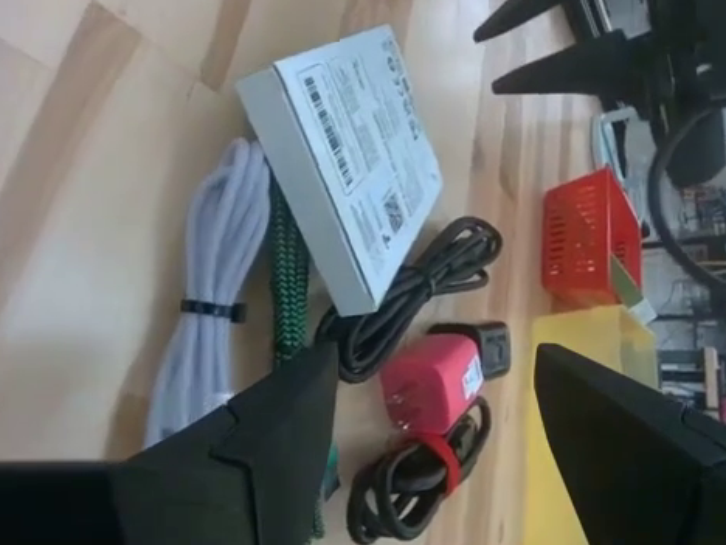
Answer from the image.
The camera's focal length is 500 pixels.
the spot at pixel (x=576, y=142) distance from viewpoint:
54.1 centimetres
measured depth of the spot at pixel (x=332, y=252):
16.5 centimetres
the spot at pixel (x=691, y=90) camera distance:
23.0 centimetres
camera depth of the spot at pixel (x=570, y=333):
37.3 centimetres
